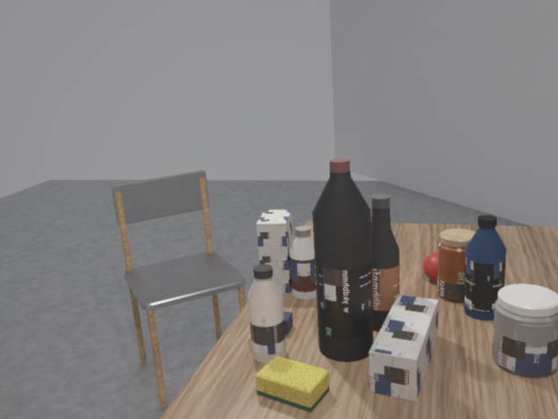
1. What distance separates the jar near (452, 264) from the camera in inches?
39.4 in
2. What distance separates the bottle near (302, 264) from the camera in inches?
41.5 in
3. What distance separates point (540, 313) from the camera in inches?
29.9 in
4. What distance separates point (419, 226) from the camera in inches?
56.8 in
